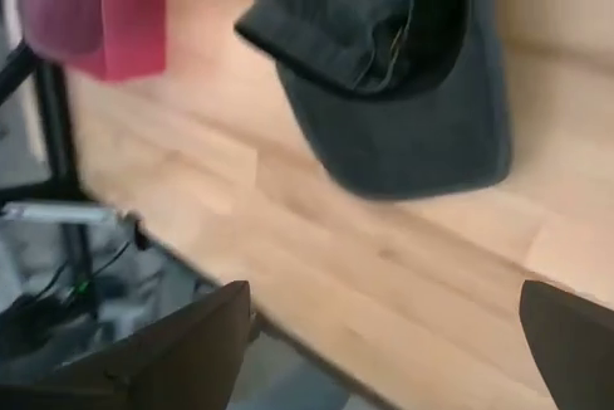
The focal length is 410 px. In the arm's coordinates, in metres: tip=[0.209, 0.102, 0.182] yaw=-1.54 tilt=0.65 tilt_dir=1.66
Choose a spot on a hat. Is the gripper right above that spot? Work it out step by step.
Hat: pixel (388, 63)
Spot straight below the gripper: (560, 161)
Gap right in the image ≈ -0.114 m
Gap up in the image ≈ 0.058 m
Image right, in the arm's axes = (cos(yaw), sin(yaw)) = (cos(-1.54), sin(-1.54)) = (0.031, -1.000)
Image up, in the arm's axes = (-sin(yaw), cos(yaw)) = (1.000, 0.031)
Move = gap right × image right + gap up × image up = -0.114 × (0.031, -1.000) + 0.058 × (1.000, 0.031) = (0.054, 0.116) m
Goal = tip + move = (0.209, 0.102) + (0.054, 0.116) = (0.263, 0.218) m
Distance to move = √(0.054² + 0.116²) = 0.128 m
Lined up (within 0.02 m)? 0.128 ≥ 0.02, so no
